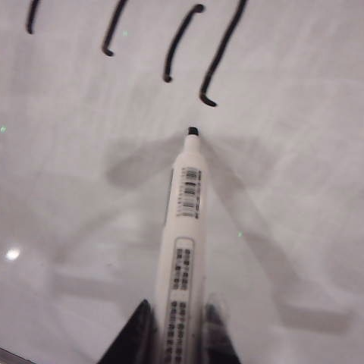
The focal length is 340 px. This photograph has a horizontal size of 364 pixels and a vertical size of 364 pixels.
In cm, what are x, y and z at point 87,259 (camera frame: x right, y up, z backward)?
(-5.8, -4.8, -21.8)

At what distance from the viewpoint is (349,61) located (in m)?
0.130

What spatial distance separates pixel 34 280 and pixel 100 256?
59mm

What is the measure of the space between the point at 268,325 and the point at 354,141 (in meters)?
0.124

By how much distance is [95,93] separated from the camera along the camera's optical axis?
0.164 meters

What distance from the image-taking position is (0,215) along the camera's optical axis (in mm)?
218

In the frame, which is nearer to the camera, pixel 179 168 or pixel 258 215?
pixel 179 168

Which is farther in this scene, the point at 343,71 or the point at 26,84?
the point at 26,84

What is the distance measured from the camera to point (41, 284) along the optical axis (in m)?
0.240

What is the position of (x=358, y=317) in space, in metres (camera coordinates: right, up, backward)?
(0.098, -0.075, -0.186)

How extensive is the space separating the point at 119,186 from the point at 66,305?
111mm

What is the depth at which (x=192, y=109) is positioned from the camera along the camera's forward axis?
0.155 meters

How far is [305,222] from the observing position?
0.167m

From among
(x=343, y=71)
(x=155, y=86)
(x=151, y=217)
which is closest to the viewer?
(x=343, y=71)

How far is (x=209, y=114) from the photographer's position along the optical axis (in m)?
0.154

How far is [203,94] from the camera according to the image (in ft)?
0.493

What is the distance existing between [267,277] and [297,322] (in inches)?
1.43

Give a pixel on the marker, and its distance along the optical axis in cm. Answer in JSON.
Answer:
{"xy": [184, 236], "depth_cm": 11.2}
